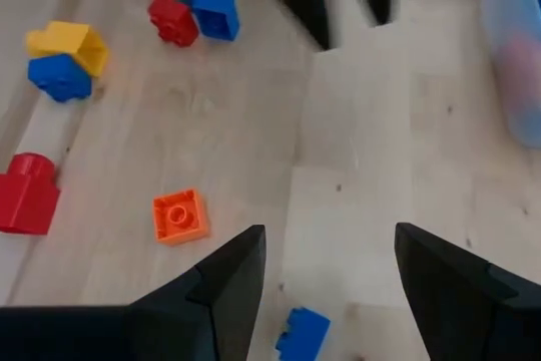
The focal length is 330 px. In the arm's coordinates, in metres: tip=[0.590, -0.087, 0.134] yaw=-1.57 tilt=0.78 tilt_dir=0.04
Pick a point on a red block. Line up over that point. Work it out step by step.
Red block: pixel (19, 196)
Going straight down, the gripper lands at: (321, 284)
Gap right in the picture ≈ -0.208 m
Gap up in the picture ≈ 0.055 m
Picture right, in the arm's axes = (cos(yaw), sin(yaw)) = (cos(-1.57), sin(-1.57)) = (0.001, -1.000)
Picture up, in the arm's axes = (-sin(yaw), cos(yaw)) = (1.000, 0.001)
Move = gap right × picture right + gap up × picture up = -0.208 × (0.001, -1.000) + 0.055 × (1.000, 0.001) = (0.055, 0.208) m
Goal = tip + move = (0.590, -0.087) + (0.055, 0.208) = (0.645, 0.121) m
Length of the move = √(0.055² + 0.208²) = 0.215 m
Lined up to begin with (within 0.02 m)? 0.215 ≥ 0.02, so no
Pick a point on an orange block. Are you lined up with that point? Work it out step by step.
Orange block: pixel (181, 226)
Going straight down, the gripper lands at: (321, 284)
Gap right in the picture ≈ -0.096 m
Gap up in the picture ≈ 0.037 m
Picture right, in the arm's axes = (cos(yaw), sin(yaw)) = (cos(-1.57), sin(-1.57)) = (0.001, -1.000)
Picture up, in the arm's axes = (-sin(yaw), cos(yaw)) = (1.000, 0.001)
Move = gap right × picture right + gap up × picture up = -0.096 × (0.001, -1.000) + 0.037 × (1.000, 0.001) = (0.037, 0.096) m
Goal = tip + move = (0.590, -0.087) + (0.037, 0.096) = (0.627, 0.009) m
Length of the move = √(0.037² + 0.096²) = 0.103 m
Lined up (within 0.02 m)? 0.103 ≥ 0.02, so no
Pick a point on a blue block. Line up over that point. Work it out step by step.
Blue block: pixel (57, 74)
Going straight down, the gripper lands at: (321, 284)
Gap right in the picture ≈ -0.209 m
Gap up in the picture ≈ 0.158 m
Picture right, in the arm's axes = (cos(yaw), sin(yaw)) = (cos(-1.57), sin(-1.57)) = (0.001, -1.000)
Picture up, in the arm's axes = (-sin(yaw), cos(yaw)) = (1.000, 0.001)
Move = gap right × picture right + gap up × picture up = -0.209 × (0.001, -1.000) + 0.158 × (1.000, 0.001) = (0.158, 0.209) m
Goal = tip + move = (0.590, -0.087) + (0.158, 0.209) = (0.748, 0.122) m
Length of the move = √(0.158² + 0.209²) = 0.262 m
Lined up to begin with (within 0.02 m)? 0.262 ≥ 0.02, so no
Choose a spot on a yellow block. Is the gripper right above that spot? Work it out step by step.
Yellow block: pixel (68, 38)
Going straight down, the gripper lands at: (321, 284)
Gap right in the picture ≈ -0.208 m
Gap up in the picture ≈ 0.194 m
Picture right, in the arm's axes = (cos(yaw), sin(yaw)) = (cos(-1.57), sin(-1.57)) = (0.001, -1.000)
Picture up, in the arm's axes = (-sin(yaw), cos(yaw)) = (1.000, 0.001)
Move = gap right × picture right + gap up × picture up = -0.208 × (0.001, -1.000) + 0.194 × (1.000, 0.001) = (0.194, 0.208) m
Goal = tip + move = (0.590, -0.087) + (0.194, 0.208) = (0.784, 0.121) m
Length of the move = √(0.194² + 0.208²) = 0.284 m
Lined up (within 0.02 m)? 0.284 ≥ 0.02, so no
